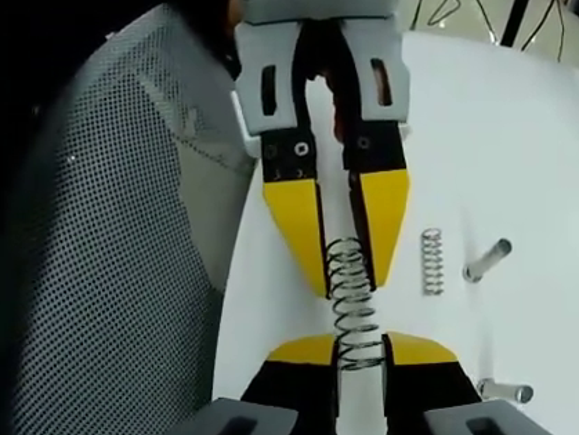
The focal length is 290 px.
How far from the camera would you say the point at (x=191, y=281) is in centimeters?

Around 24.8 centimetres

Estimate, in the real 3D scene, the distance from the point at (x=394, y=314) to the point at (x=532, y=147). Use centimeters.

Around 24.7 centimetres

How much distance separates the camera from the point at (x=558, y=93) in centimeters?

Around 26.8 centimetres

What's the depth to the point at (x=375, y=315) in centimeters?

Around 19.8 centimetres

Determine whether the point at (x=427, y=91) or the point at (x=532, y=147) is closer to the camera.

The point at (x=532, y=147)

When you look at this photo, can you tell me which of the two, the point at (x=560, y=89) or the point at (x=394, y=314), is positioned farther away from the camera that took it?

The point at (x=560, y=89)

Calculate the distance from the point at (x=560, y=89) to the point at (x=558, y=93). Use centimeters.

Around 1.8 centimetres

